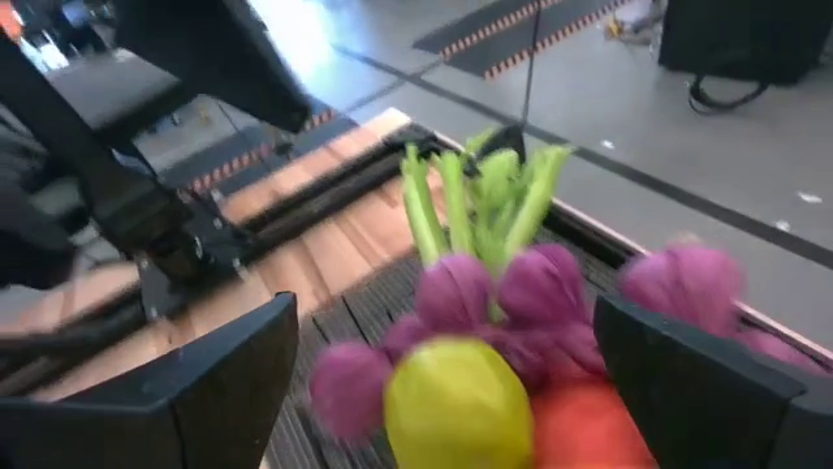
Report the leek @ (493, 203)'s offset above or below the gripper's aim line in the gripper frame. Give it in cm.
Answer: down 3.6 centimetres
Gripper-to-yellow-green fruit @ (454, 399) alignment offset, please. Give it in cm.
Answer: right 0.7 centimetres, down 7.1 centimetres
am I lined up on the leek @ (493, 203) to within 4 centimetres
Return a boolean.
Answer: false
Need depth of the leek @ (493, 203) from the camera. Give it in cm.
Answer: 33.1 centimetres
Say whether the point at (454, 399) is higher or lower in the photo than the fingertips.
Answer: lower
